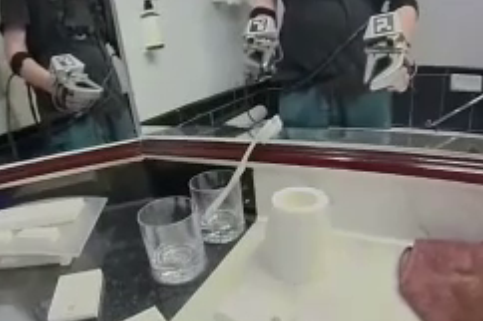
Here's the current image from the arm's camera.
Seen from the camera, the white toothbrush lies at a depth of 42.2 centimetres.
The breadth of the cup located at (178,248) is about 6.9 centimetres.
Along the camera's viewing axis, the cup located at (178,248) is 36.4 centimetres out.
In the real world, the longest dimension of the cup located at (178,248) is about 11.5 centimetres.
